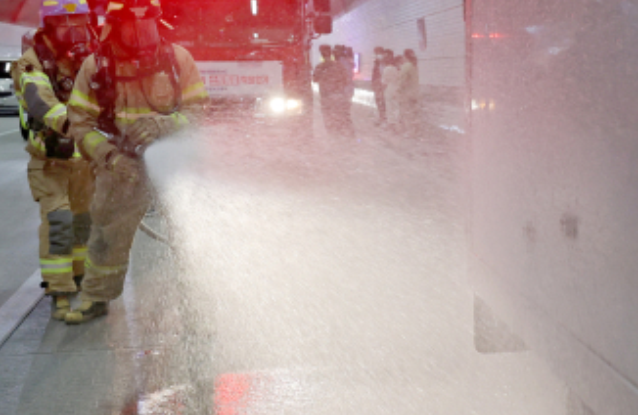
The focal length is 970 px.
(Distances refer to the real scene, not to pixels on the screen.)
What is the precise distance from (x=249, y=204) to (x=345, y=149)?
683 centimetres

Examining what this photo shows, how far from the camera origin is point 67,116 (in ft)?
18.5

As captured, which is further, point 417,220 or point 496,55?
point 417,220

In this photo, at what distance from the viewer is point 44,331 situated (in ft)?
18.6

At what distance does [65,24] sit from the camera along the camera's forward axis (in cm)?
614

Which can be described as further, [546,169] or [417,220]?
[417,220]

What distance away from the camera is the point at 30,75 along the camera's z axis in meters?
5.97

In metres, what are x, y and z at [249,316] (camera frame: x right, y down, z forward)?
(-0.41, 0.65, 5.84)

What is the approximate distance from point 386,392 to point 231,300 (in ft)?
7.15

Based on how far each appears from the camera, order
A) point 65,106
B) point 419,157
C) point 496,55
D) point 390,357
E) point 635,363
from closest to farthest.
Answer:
point 635,363, point 496,55, point 390,357, point 65,106, point 419,157

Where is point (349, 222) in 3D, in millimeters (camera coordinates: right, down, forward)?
(299, 145, 9541)

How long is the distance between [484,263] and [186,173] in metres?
11.0

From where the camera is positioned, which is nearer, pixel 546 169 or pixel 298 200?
pixel 546 169

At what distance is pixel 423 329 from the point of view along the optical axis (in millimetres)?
5356

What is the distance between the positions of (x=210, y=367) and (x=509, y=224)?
2.60 meters

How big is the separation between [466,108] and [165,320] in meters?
3.17

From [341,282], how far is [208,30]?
671 centimetres

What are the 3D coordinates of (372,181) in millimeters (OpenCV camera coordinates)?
(705, -344, 12713)

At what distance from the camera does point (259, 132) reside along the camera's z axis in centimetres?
1408

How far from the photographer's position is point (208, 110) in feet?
45.5

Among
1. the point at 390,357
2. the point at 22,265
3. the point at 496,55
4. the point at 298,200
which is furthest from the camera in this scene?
the point at 298,200

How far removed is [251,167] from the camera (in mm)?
15212

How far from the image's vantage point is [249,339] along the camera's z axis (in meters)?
5.31
